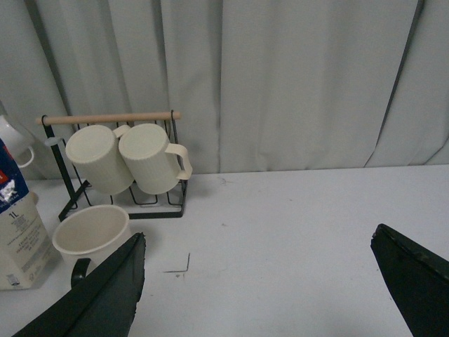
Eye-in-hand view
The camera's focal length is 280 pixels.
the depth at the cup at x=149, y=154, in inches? around 16.1 inches
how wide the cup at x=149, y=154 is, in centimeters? around 8.3 centimeters
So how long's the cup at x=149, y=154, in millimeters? around 118 millimeters
